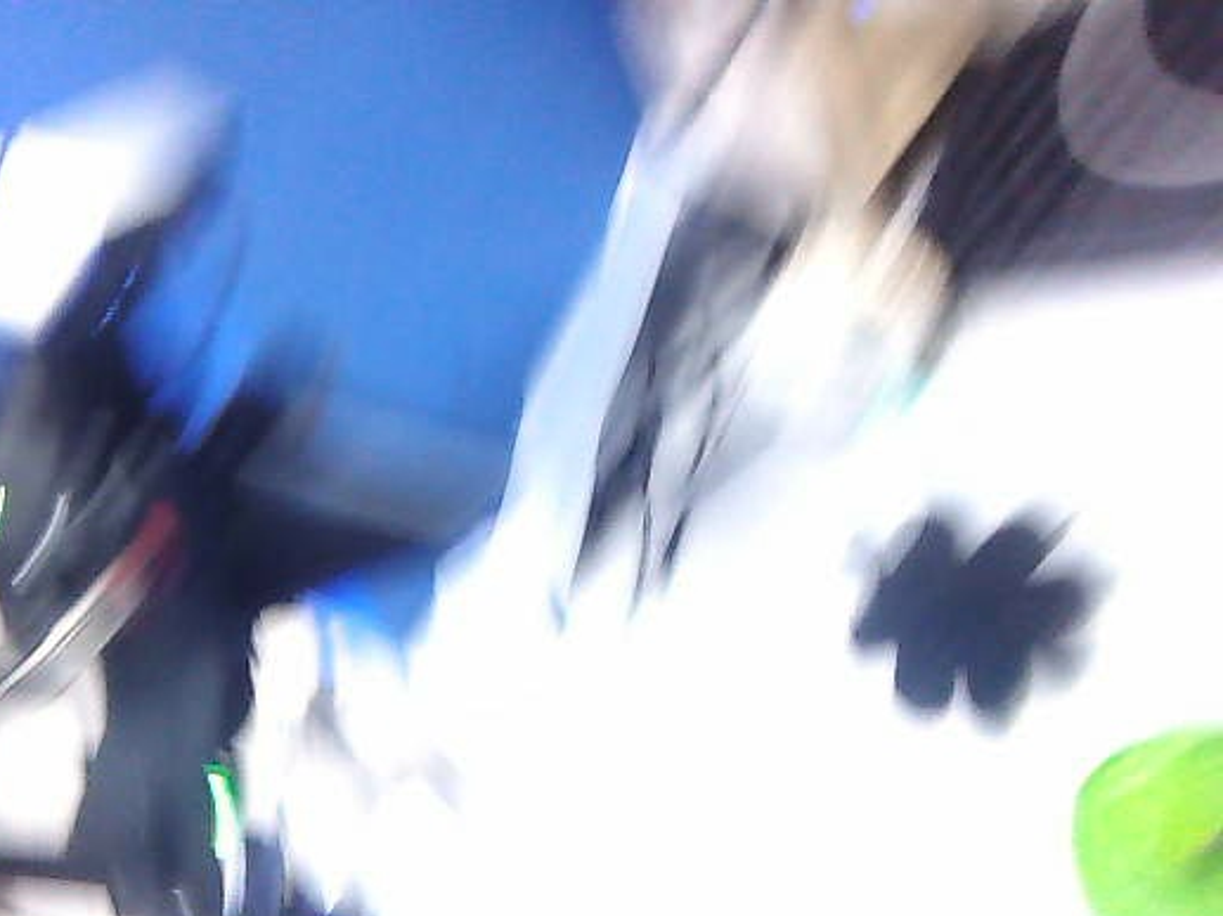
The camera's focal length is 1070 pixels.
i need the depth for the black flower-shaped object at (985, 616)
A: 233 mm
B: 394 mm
B

